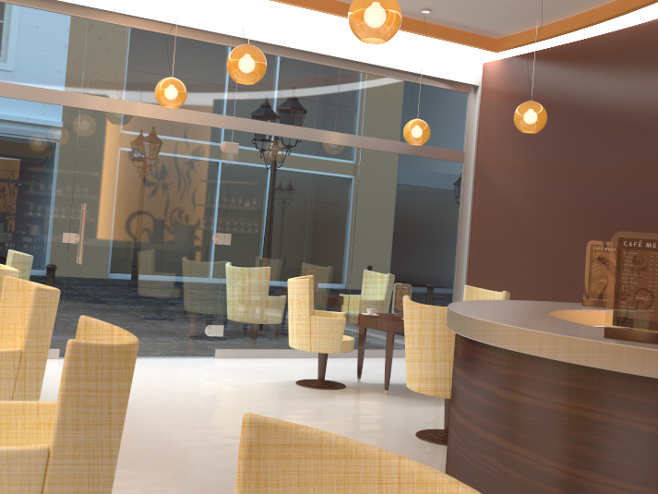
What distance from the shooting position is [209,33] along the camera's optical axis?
28.7ft

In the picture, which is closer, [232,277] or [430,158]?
[232,277]

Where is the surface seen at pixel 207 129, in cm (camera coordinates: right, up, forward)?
(-131, 126, 879)

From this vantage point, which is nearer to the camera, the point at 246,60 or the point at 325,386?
the point at 246,60

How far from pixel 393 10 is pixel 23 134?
4.85 metres

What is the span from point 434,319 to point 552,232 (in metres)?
3.92

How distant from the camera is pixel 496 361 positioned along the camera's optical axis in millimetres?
3537

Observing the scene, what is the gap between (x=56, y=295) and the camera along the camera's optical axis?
4629mm

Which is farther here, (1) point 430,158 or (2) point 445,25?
(1) point 430,158

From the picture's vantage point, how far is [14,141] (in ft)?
25.8

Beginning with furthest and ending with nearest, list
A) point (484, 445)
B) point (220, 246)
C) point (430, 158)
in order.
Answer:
1. point (430, 158)
2. point (220, 246)
3. point (484, 445)

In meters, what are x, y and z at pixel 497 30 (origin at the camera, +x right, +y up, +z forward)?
(2.00, 2.56, 9.59)

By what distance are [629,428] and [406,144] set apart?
7305 mm

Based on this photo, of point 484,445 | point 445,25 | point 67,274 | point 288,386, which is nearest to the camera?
point 484,445

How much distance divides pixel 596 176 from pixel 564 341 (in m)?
5.91

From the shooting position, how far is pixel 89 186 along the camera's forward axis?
823 centimetres

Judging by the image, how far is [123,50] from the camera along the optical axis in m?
8.32

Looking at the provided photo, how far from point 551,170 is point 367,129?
7.18 ft

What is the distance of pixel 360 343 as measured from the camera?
8.13 m

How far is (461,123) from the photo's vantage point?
10431 mm

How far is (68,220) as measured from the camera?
26.7 ft

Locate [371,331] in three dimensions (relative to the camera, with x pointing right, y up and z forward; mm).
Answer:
(513, -1022, 9918)

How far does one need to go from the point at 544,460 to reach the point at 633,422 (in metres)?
0.42
